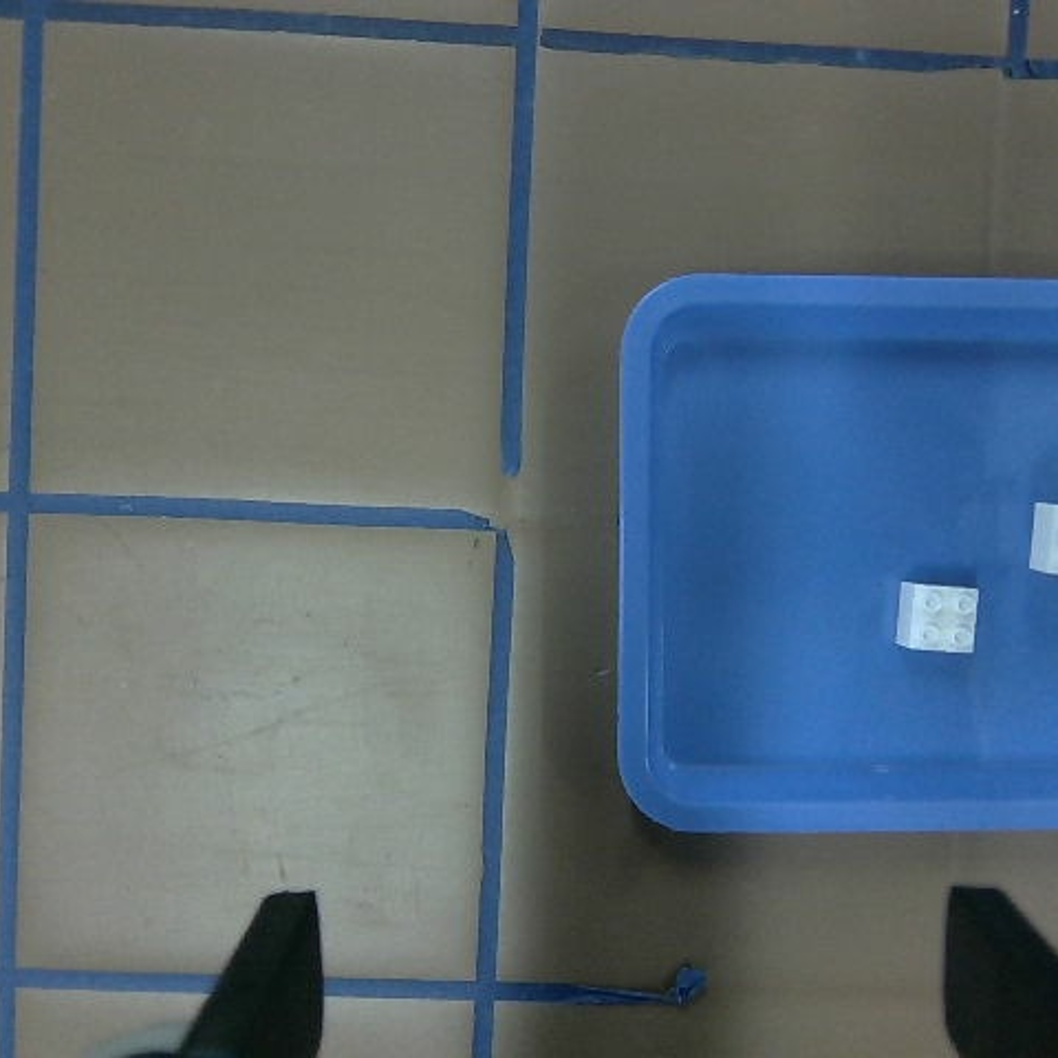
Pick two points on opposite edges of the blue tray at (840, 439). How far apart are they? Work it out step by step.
Actual span ≈ 26.5 cm
Edges: (938, 281), (938, 827)
Apparent span = 827 - 281 = 546 px
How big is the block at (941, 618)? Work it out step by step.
Actual span ≈ 3.7 cm
Edges: (897, 614), (974, 621)
Apparent span = sqrt((974 - 897)^2 + (621 - 614)^2) = 77 px
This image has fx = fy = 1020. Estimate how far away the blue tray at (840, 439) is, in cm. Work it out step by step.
Depth = focal length * actual span / apparent span = 1020 * 26.5 / 546 = 49.5 cm
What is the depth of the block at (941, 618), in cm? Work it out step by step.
Depth = focal length * actual span / apparent span = 1020 * 3.7 / 77 = 49.0 cm
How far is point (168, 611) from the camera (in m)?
0.509
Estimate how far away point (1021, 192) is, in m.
0.516
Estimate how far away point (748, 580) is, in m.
0.517
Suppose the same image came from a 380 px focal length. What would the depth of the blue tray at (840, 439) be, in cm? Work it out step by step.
Depth = focal length * actual span / apparent span = 380 * 26.5 / 546 = 18.4 cm
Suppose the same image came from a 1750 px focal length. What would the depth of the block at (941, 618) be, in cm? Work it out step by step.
Depth = focal length * actual span / apparent span = 1750 * 3.7 / 77 = 84.1 cm
